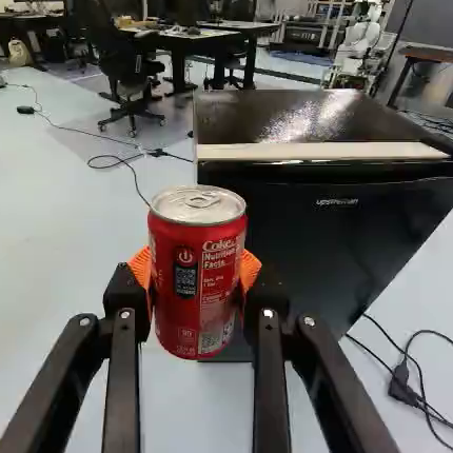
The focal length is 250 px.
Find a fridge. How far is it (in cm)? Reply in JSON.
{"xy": [322, 234], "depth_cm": 48.1}
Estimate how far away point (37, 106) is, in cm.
289.2
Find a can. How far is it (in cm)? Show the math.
Location: (198, 271)
Edges: (151, 272), (240, 272)
Apparent size = 240 − 151 = 89 px
Actual size ≈ 5.4 cm
Distance = focal length × actual size / apparent size = 250 × 5.4 / 89 = 15.2 cm
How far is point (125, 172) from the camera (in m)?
1.825
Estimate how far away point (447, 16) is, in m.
2.375
